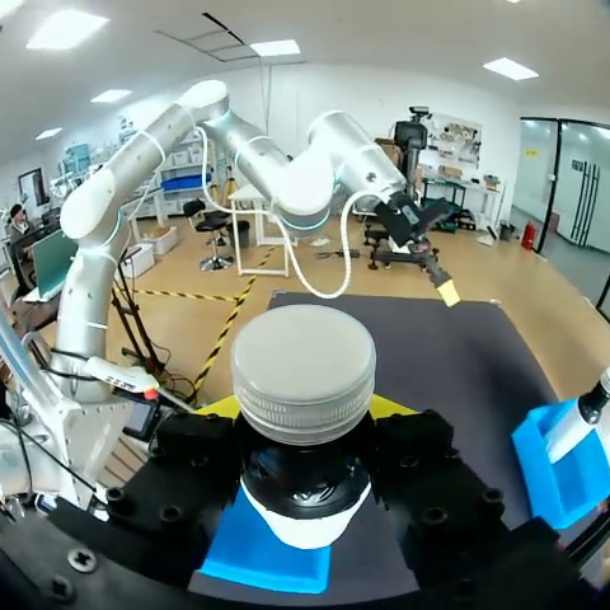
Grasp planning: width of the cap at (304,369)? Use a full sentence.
The cap at (304,369) has a width of 41 mm.
